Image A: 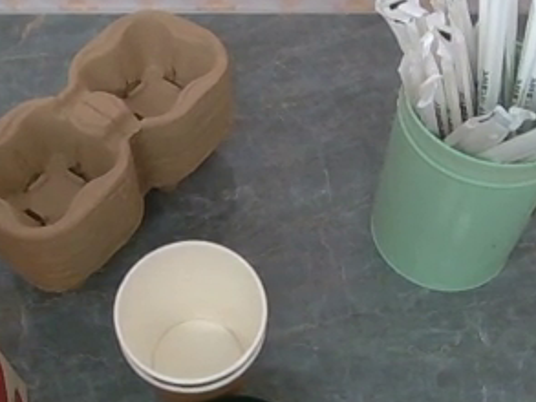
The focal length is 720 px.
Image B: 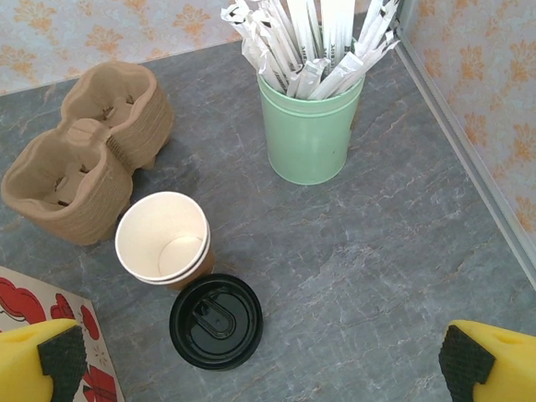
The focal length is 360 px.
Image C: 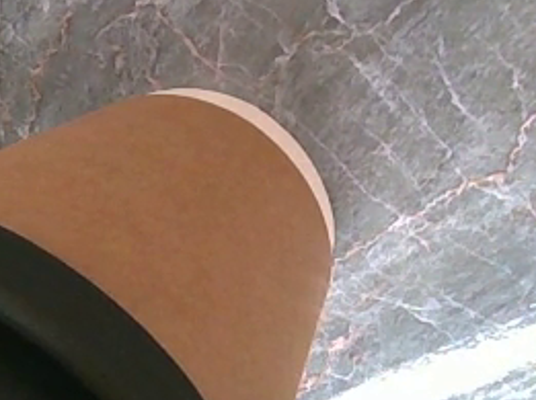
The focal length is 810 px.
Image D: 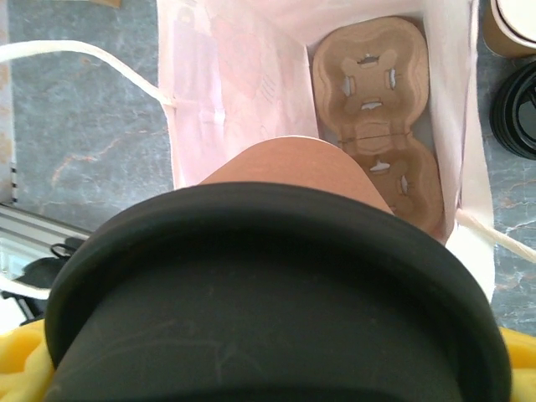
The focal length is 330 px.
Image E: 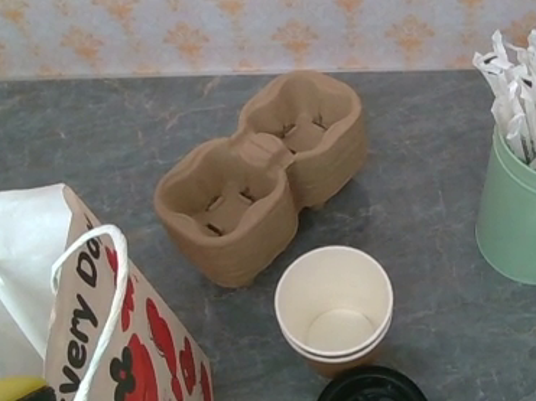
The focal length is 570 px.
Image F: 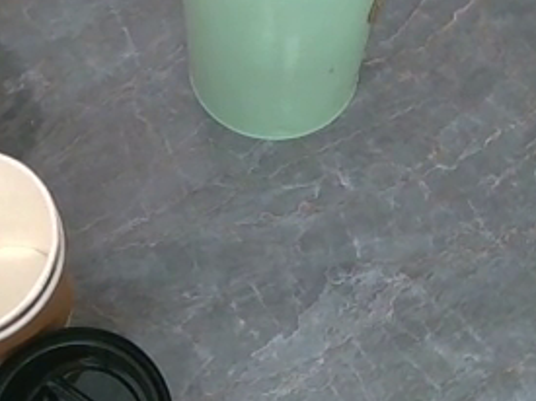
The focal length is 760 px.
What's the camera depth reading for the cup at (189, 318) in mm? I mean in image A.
495
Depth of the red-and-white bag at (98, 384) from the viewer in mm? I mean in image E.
279
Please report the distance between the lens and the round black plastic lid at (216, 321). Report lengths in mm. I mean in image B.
360
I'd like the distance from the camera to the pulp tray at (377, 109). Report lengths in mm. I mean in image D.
327
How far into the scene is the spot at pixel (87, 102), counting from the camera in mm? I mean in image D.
508
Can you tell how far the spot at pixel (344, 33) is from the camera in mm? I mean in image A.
687
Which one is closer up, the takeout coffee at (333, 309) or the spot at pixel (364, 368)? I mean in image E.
spot at pixel (364, 368)
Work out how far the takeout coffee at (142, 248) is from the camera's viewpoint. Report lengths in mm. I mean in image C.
106
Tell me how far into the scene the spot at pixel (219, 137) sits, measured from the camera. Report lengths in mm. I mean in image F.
463
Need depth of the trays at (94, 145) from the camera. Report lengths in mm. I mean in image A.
483
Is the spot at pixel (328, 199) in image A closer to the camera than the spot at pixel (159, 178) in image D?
No.
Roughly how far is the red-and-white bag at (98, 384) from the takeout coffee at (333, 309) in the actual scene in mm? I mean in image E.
262
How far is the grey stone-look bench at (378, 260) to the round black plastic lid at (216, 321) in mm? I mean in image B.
195
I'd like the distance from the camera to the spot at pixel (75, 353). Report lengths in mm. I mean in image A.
504
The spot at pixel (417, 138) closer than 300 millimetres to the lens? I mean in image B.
No.
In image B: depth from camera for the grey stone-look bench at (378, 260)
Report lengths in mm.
419
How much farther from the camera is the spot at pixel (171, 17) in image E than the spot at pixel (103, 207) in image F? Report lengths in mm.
277
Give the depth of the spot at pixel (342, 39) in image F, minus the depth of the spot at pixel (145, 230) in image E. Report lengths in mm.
-229
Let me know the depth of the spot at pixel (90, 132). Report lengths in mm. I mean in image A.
480
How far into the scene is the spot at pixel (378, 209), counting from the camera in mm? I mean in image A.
539
